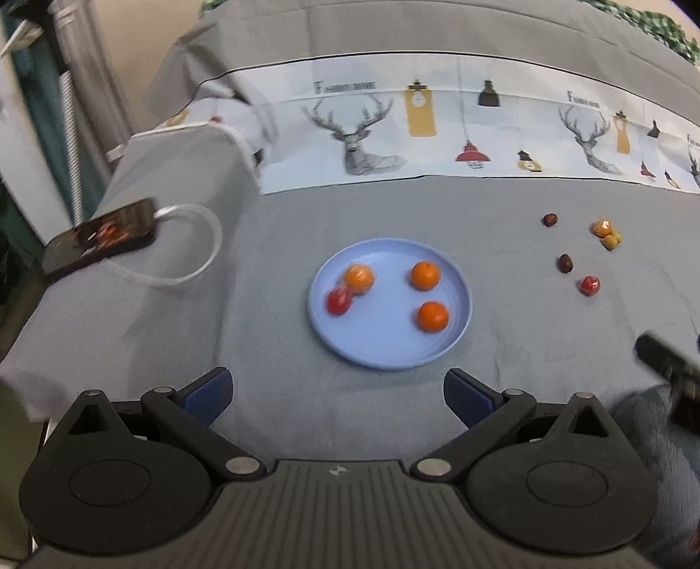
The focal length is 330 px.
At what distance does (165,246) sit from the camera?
1.028ft

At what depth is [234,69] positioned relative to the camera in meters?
0.541

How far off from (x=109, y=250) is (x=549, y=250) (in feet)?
2.014

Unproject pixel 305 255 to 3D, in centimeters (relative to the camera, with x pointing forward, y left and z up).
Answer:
(49.1, 5.5, 5.5)

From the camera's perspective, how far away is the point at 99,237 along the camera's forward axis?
28.6cm

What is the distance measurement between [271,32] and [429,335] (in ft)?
2.181

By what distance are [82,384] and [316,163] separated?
0.584 meters

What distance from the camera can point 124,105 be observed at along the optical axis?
2.404ft

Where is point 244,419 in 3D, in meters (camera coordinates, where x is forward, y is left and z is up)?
(0.335, 0.108, -0.144)

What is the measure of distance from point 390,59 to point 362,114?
144 mm

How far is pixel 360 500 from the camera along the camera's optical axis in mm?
50

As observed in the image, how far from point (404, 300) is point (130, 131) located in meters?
0.993

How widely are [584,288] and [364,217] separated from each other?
379 mm

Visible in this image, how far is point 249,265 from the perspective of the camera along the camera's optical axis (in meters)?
0.483

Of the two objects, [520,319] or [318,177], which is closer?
[520,319]

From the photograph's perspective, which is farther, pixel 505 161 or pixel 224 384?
pixel 505 161

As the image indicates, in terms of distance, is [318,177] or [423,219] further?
[318,177]

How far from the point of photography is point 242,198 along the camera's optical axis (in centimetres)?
51.6

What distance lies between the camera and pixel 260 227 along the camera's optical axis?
1.774 feet

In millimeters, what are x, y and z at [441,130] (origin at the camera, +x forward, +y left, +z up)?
(630, -220, 353)

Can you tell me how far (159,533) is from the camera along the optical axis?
0.036 metres

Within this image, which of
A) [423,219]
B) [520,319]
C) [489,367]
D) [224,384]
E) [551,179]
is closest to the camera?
[224,384]

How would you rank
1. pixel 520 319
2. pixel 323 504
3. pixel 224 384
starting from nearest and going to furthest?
pixel 323 504 < pixel 224 384 < pixel 520 319
